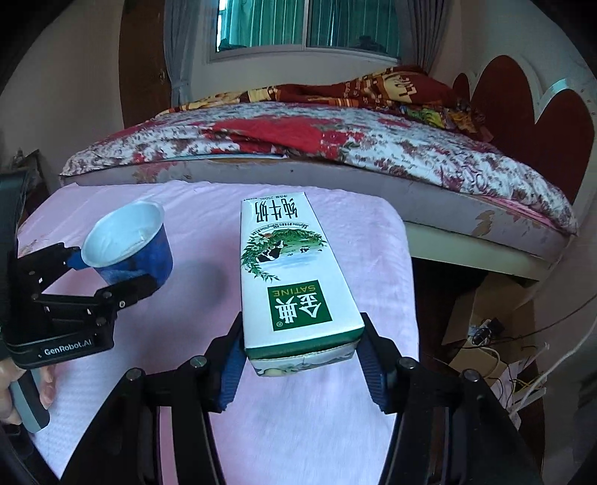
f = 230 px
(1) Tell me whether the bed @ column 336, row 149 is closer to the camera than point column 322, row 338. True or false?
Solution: False.
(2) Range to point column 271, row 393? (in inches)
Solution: 5.6 in.
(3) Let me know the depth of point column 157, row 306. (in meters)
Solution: 0.197 m.
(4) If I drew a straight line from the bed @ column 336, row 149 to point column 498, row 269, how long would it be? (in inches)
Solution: 22.5 in.
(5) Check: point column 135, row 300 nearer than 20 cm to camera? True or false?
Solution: True.
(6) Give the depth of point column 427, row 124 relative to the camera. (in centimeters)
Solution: 85.2 cm.
